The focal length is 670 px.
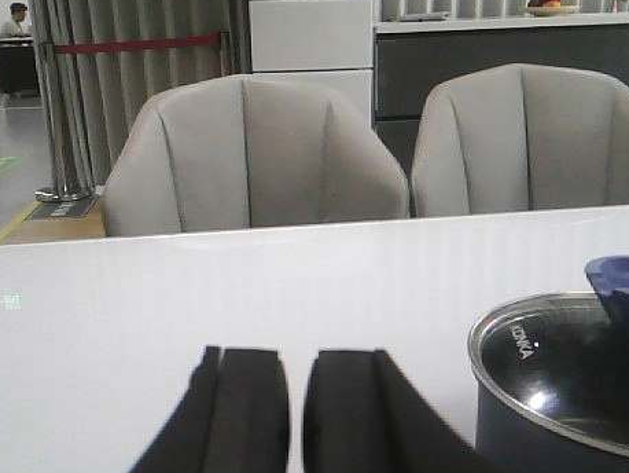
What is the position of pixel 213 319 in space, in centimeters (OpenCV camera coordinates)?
(-9.5, 7.9, 63.4)

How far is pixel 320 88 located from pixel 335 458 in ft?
3.79

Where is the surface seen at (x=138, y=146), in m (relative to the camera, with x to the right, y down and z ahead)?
(-0.291, -0.148, 1.104)

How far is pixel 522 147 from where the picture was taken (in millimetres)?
1243

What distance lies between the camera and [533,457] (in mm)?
320

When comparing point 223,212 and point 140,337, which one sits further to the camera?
point 223,212

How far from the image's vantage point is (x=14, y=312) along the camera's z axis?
0.67 m

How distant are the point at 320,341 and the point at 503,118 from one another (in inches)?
31.09

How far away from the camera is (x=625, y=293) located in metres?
0.33

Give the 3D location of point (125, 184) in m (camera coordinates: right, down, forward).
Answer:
(-0.299, -0.082, 1.061)

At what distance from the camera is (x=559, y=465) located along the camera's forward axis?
0.31 meters

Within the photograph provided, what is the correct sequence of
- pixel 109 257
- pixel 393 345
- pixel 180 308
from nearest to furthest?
pixel 393 345 → pixel 180 308 → pixel 109 257

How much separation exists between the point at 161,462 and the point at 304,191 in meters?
1.10

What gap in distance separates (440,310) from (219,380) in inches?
21.98

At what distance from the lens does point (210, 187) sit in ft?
3.83

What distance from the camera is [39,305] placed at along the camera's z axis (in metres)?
0.68

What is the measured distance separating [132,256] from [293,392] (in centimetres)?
37.4

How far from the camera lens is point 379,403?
9.9 cm

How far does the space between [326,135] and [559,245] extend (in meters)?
0.48

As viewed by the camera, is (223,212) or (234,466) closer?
(234,466)

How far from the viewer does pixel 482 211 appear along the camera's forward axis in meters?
1.22

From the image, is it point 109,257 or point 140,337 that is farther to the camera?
point 109,257

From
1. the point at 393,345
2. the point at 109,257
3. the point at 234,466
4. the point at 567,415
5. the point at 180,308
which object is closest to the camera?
the point at 234,466
